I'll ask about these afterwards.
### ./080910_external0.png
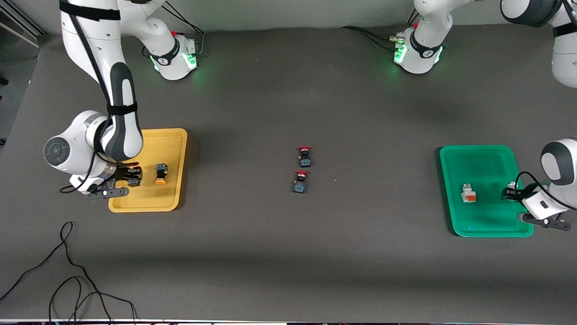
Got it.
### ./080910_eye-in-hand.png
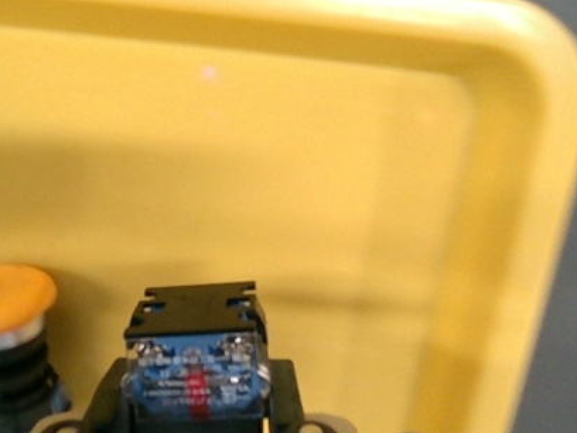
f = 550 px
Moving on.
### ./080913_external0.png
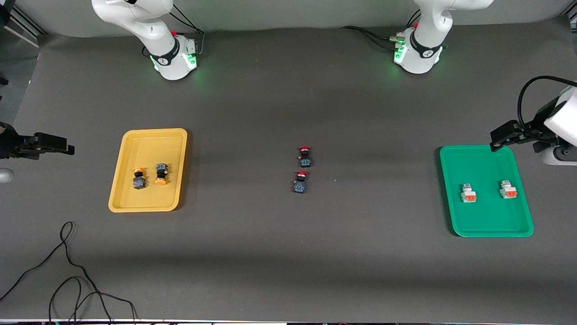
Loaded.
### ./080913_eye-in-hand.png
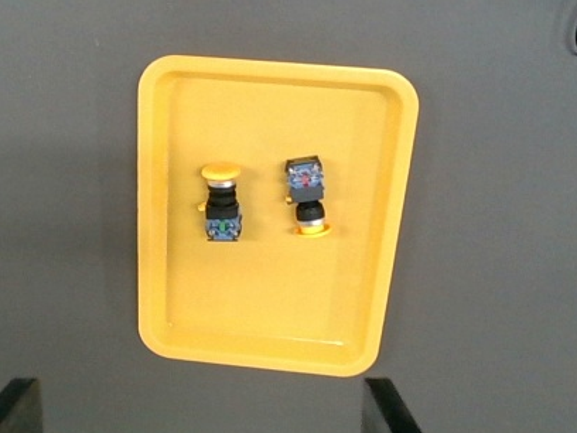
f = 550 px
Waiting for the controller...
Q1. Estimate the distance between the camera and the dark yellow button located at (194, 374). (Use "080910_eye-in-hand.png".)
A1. Roughly 12.8 cm.

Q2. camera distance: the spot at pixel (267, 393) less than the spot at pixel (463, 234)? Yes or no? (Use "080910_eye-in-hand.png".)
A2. Yes.

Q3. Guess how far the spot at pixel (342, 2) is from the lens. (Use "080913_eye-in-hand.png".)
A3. Roughly 51.5 cm.

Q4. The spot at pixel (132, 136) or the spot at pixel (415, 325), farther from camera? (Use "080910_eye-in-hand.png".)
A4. The spot at pixel (415, 325).

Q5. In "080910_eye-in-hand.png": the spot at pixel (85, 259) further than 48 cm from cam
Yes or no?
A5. No.

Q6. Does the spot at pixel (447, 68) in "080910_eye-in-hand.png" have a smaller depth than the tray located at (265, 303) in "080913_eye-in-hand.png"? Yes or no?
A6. Yes.

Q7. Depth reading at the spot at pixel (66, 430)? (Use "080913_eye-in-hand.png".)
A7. Roughly 68.9 cm.

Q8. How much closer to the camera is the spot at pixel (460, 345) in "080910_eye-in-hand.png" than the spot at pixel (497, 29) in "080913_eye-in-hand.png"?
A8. 31.4 cm.

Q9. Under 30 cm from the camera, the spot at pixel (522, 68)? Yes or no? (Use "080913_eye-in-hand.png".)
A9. No.

